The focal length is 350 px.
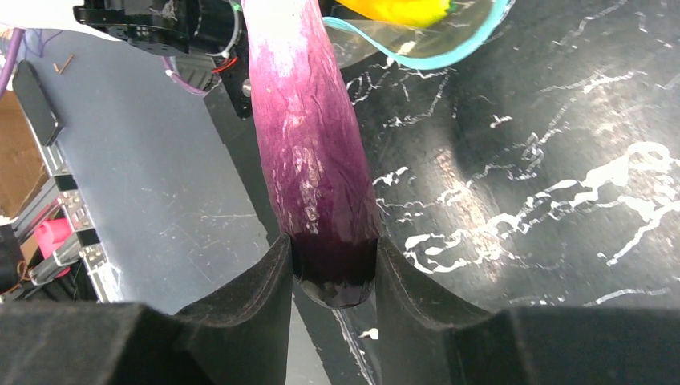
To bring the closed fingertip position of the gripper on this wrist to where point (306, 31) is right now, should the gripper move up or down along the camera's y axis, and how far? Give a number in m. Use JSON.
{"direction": "up", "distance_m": 0.078}

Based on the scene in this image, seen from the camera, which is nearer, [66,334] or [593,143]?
[66,334]

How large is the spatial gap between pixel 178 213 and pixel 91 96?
25.8 cm

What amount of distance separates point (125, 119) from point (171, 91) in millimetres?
119

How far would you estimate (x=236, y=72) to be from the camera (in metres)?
0.393

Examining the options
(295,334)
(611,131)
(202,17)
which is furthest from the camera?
(295,334)

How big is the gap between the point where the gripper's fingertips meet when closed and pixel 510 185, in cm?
19.4

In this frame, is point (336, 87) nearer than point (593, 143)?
Yes

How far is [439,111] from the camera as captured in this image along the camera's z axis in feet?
0.979

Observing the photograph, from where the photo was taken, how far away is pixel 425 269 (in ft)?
1.079

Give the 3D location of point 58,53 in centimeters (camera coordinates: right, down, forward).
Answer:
(-47.5, -24.1, 57.9)

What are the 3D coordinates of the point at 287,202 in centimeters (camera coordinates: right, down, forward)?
(-2.0, 0.2, 13.4)

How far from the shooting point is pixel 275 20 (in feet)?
0.402

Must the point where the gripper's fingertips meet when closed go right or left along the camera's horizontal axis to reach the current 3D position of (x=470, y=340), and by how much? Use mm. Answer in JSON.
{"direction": "right", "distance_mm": 19}

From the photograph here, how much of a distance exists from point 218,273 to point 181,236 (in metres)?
0.083

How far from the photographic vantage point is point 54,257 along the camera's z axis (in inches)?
25.82

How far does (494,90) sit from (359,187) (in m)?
0.198

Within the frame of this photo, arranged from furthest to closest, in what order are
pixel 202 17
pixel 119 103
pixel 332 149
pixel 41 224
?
pixel 41 224
pixel 119 103
pixel 202 17
pixel 332 149

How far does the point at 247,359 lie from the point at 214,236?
42.8 centimetres

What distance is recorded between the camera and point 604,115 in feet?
0.799

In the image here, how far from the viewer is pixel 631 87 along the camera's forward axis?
0.234 m

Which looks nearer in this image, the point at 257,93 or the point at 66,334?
the point at 66,334

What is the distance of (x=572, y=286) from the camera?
0.271 meters

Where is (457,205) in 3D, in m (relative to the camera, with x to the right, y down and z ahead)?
(0.102, 0.008, 0.304)

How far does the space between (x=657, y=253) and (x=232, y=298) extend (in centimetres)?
29.7

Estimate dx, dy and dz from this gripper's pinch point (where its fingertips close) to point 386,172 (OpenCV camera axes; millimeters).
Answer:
(45, -41, 183)

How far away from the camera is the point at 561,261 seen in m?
0.272
